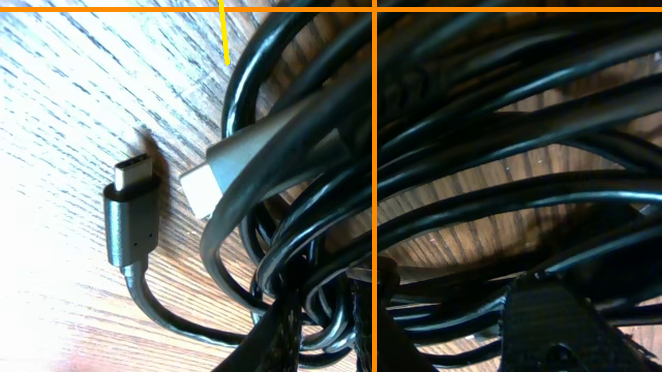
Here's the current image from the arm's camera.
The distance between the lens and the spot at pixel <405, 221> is 71mm.
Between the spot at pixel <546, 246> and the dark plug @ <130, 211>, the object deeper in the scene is the spot at pixel <546, 246>.
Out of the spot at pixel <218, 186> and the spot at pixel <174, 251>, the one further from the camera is the spot at pixel <174, 251>.
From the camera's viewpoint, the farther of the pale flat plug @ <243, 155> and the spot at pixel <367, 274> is the spot at pixel <367, 274>.
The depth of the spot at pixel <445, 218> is 68mm.
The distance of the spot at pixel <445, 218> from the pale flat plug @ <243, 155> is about 41mm.
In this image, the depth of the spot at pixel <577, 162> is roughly 82mm.
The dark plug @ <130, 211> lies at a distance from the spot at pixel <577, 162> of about 106mm.
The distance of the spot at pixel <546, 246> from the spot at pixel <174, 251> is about 118mm.
